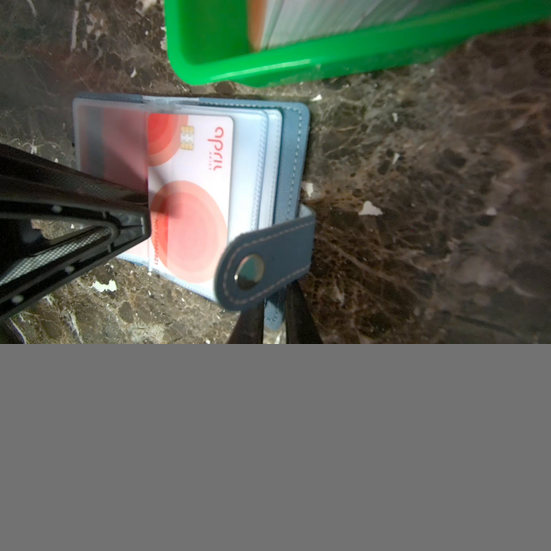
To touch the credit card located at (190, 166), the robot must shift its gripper 4.5 cm to the left, 4.7 cm up and 3.1 cm forward.
